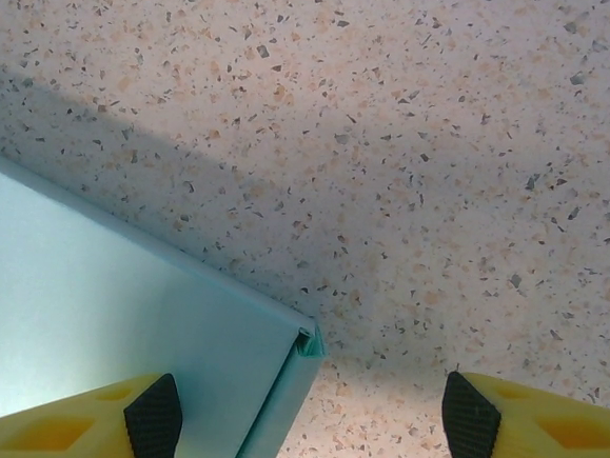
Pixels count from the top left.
From the viewpoint of this photo, the box seen at (x=124, y=321) is 96 millimeters away.
From the viewpoint of this photo, point (x=326, y=42) is 139 millimeters away.
From the viewpoint of this photo, point (x=246, y=386) is 93 millimeters away.
From the viewpoint of this photo, point (x=476, y=98) is 135 millimeters away.
From the viewpoint of this photo, point (x=276, y=110) is 139 millimeters away.
From the viewpoint of this photo, point (x=60, y=413) is 70 millimeters away.
